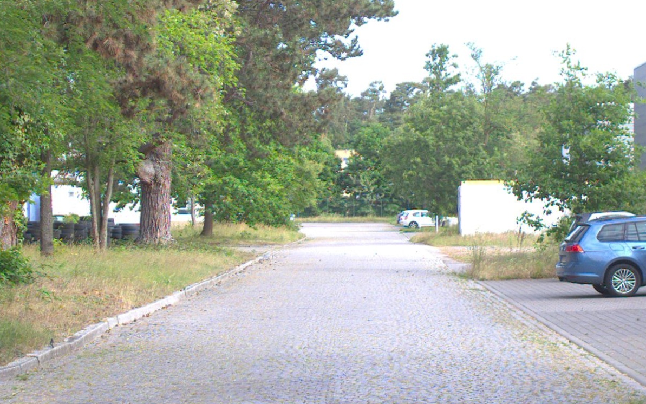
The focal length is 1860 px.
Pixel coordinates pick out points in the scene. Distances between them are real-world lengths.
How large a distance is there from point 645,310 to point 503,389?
14.5 metres

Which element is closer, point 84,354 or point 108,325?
point 84,354

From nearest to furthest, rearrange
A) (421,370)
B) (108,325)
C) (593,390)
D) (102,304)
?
(593,390)
(421,370)
(108,325)
(102,304)

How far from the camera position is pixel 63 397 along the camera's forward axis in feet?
52.5

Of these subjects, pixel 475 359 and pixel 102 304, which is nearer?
pixel 475 359

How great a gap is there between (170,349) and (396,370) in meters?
4.09

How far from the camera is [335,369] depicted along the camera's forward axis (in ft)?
59.9

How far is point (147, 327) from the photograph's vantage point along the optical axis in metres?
26.0

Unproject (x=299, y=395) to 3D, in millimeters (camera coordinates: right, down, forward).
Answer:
(-194, 1606, 15461)

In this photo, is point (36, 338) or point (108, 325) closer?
point (36, 338)

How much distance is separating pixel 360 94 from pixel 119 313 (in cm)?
3806

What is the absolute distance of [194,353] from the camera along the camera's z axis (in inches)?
810

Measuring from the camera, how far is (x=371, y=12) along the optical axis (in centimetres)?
5384

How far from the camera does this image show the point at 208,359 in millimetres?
19721

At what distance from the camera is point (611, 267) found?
34.1 metres

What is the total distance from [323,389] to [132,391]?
171 cm

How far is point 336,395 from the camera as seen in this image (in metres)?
15.5

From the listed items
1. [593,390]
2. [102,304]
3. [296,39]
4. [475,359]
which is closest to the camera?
[593,390]

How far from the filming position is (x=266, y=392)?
15.9 metres

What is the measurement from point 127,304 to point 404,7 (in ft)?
103

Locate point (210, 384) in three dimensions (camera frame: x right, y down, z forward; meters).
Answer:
(-1.02, 1.65, 16.81)

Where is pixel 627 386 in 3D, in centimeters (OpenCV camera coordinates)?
(290, 174, 1767)

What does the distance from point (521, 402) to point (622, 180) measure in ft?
102
